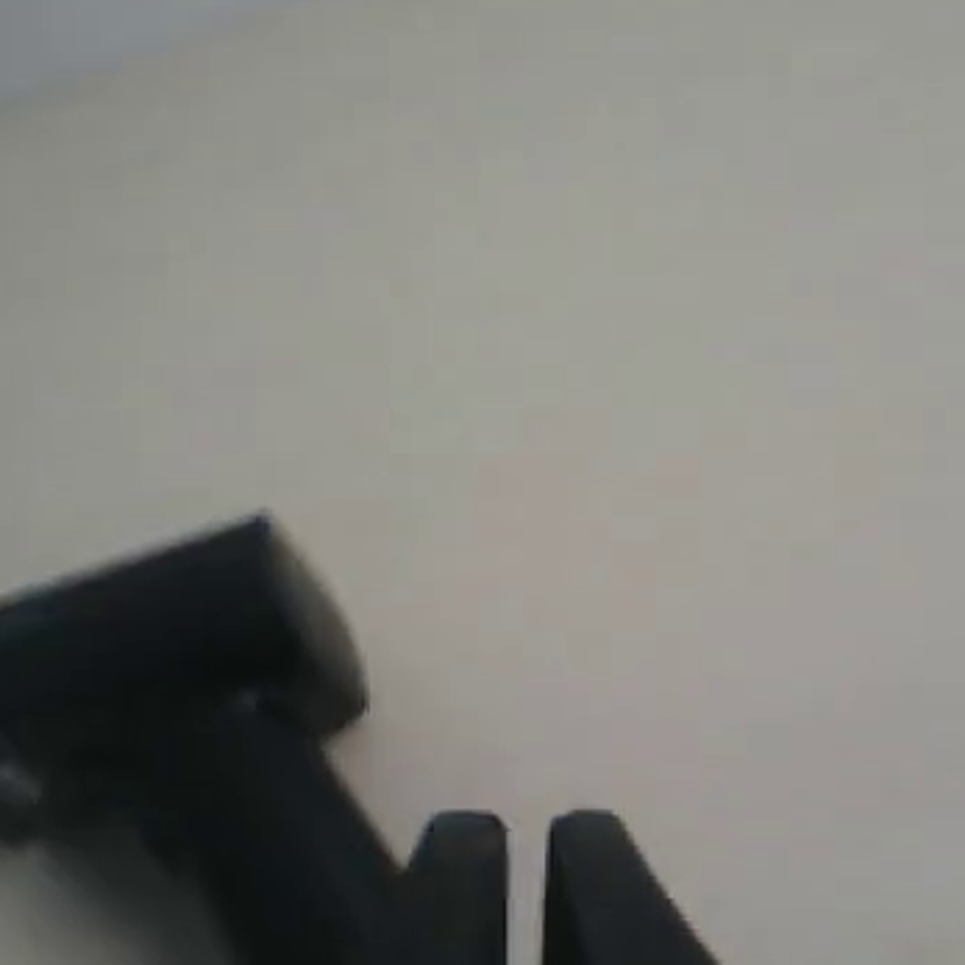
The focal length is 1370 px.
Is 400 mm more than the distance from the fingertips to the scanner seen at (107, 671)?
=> yep
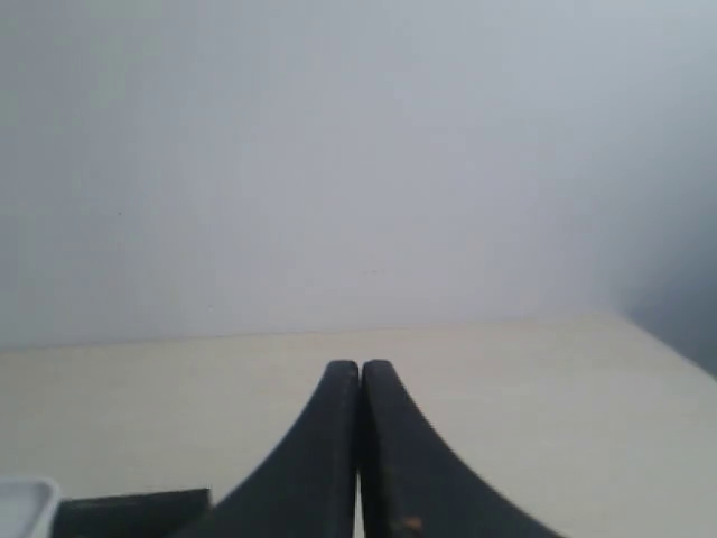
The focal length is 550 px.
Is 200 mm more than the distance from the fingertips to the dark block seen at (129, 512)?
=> nope
